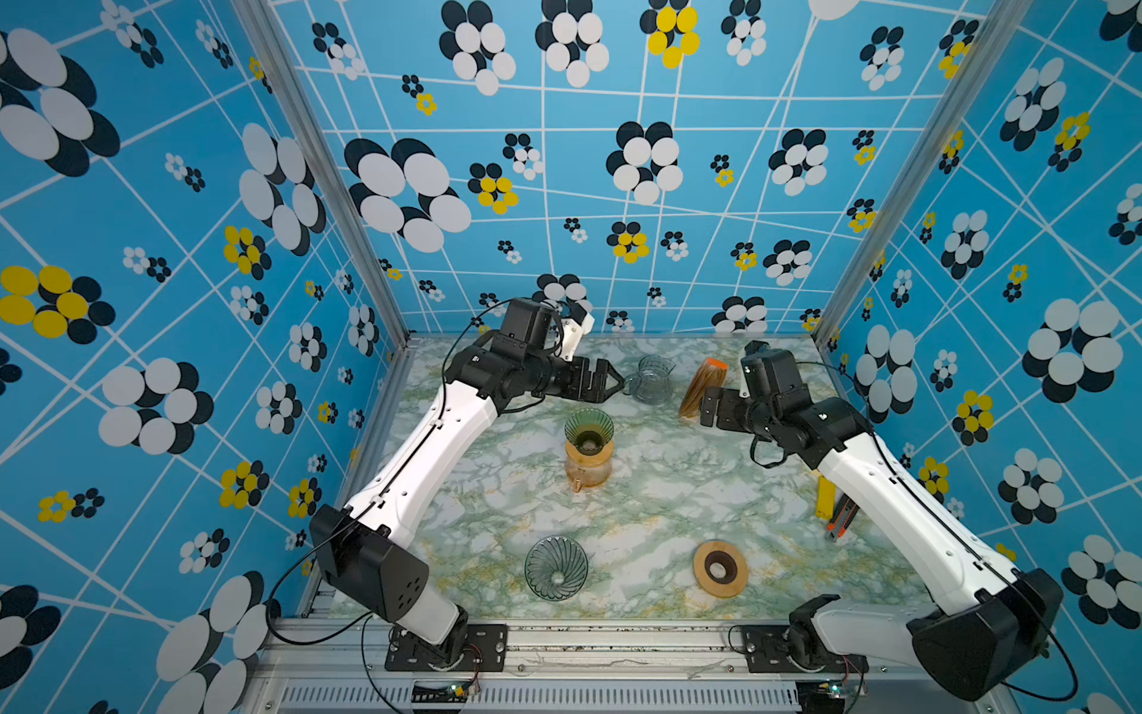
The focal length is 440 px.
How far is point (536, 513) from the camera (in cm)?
90.7
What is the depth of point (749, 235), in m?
1.039
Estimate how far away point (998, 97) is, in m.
0.728
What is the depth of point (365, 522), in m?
0.422
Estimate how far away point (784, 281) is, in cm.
112.5
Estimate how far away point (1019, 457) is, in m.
0.699
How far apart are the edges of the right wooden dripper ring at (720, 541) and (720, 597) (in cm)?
9.6
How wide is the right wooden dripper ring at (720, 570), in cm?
10.0
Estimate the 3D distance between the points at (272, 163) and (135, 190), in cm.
28.4
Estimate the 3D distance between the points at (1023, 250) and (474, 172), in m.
0.980
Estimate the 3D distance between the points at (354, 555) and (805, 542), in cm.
80.4
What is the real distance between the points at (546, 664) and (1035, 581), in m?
0.656
